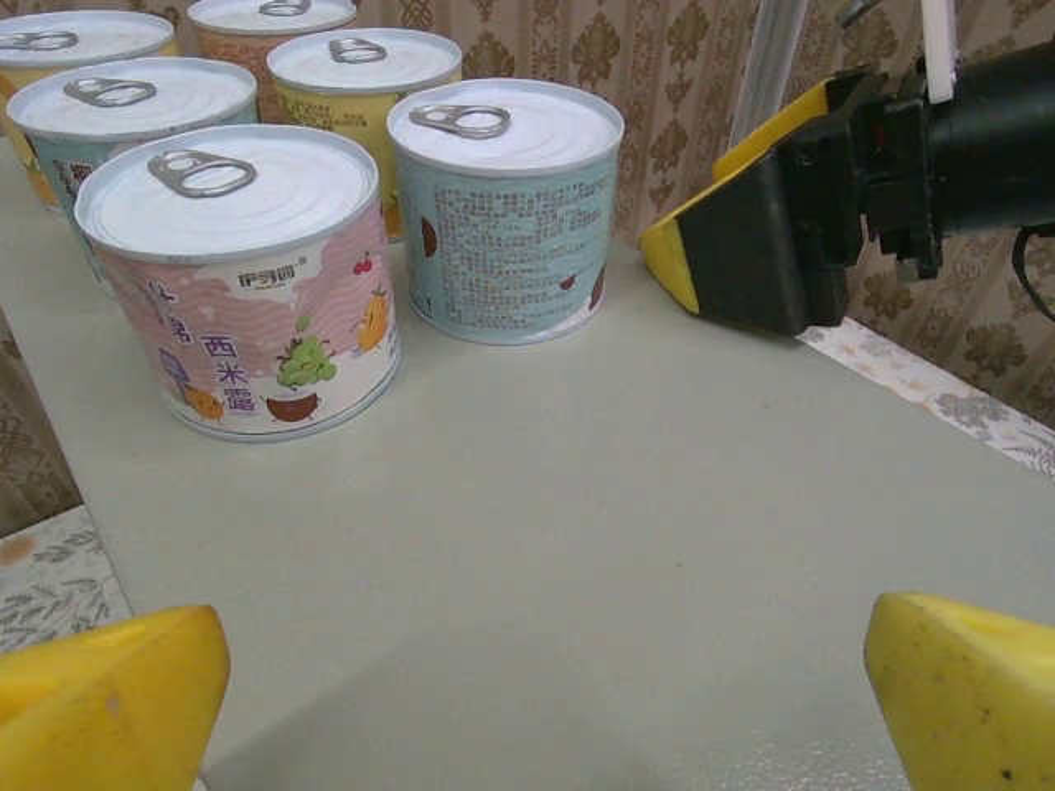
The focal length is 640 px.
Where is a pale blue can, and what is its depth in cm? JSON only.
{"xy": [506, 160], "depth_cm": 18.5}
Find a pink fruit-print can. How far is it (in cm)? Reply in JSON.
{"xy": [239, 238], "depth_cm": 15.1}
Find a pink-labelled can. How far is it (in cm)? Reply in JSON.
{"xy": [236, 32], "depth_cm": 27.1}
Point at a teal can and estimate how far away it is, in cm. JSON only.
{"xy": [83, 116], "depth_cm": 20.1}
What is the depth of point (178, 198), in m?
0.163
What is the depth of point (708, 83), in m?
0.814
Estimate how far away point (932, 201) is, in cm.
19.9
